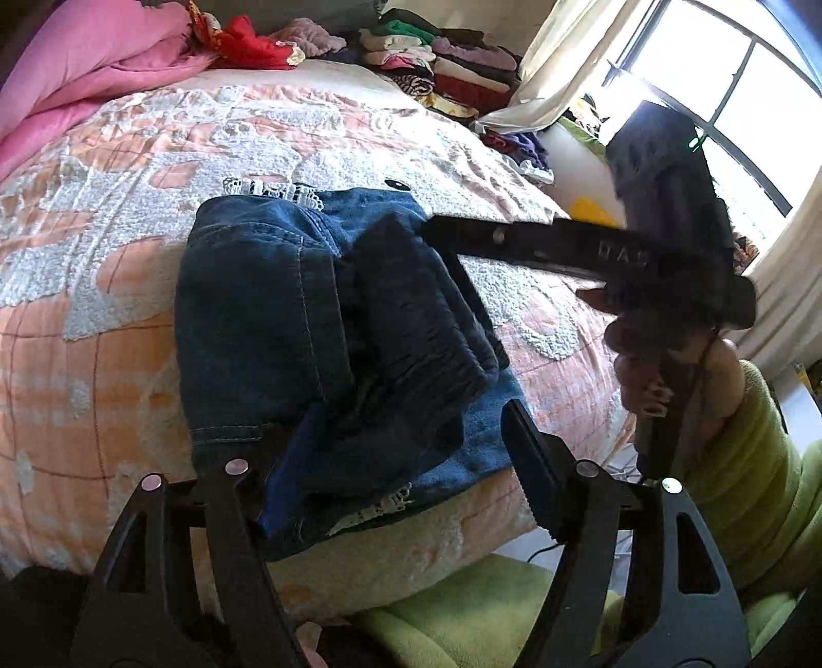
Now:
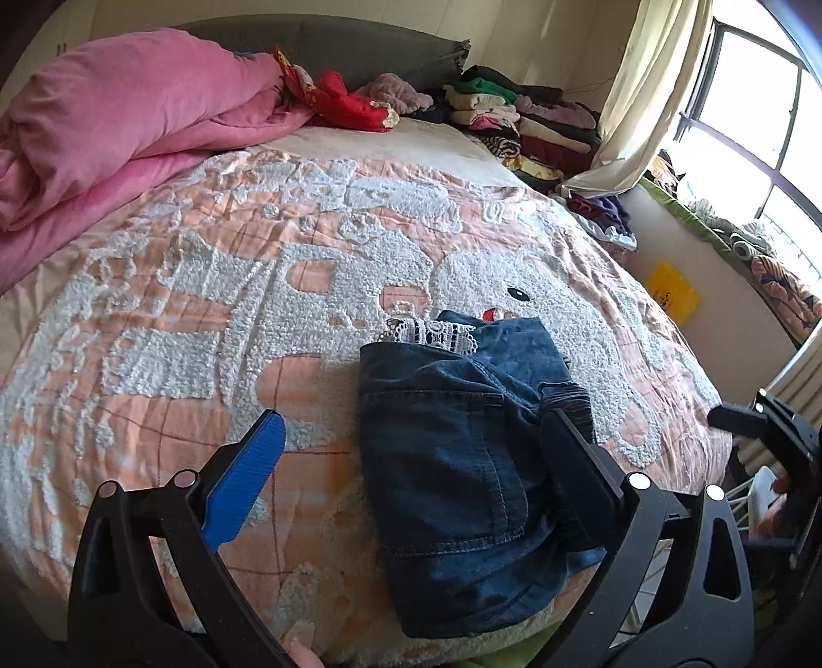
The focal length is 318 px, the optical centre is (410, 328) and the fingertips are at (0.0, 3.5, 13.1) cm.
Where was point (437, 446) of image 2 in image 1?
[249, 297]
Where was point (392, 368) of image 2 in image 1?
[212, 217]
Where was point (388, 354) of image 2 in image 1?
[212, 206]
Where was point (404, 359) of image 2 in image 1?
[226, 206]
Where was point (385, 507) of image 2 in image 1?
[189, 378]
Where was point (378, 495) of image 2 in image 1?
[184, 363]
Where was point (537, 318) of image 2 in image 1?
[409, 196]
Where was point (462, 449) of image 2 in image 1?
[277, 299]
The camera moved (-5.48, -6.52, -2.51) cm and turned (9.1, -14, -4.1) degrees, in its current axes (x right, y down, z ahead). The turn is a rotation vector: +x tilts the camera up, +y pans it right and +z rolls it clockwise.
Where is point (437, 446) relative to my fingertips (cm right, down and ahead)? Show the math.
In image 1: (249, 297)
Lens distortion: too large to triangulate
Estimated depth ≈ 16.8 cm
Right of the camera ≈ 1.5 cm
Down from the camera ≈ 6.6 cm
From the fingertips = (right, down, depth) − fingertips = (1.5, 6.6, 16.8) − (0.0, 3.5, 13.1) = (1.5, 3.1, 3.7) cm
If I closed now, would that point be between the fingertips? no
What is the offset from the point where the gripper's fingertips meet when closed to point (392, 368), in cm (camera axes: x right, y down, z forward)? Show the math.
In image 1: (212, 217)
Lens distortion: too large to triangulate
Estimated depth ≈ 20.3 cm
Right of the camera = (x − centre x) × depth ÷ focal length = (392 − 410) × 20.3 ÷ 318 = -1.1 cm
Down from the camera = (y − centre y) × depth ÷ focal length = (368 − 328) × 20.3 ÷ 318 = 2.6 cm
From the fingertips = (right, down, depth) − fingertips = (-1.1, 2.6, 20.3) − (0.0, 3.5, 13.1) = (-1.1, -0.9, 7.2) cm
If I closed now, would that point be between the fingertips? no
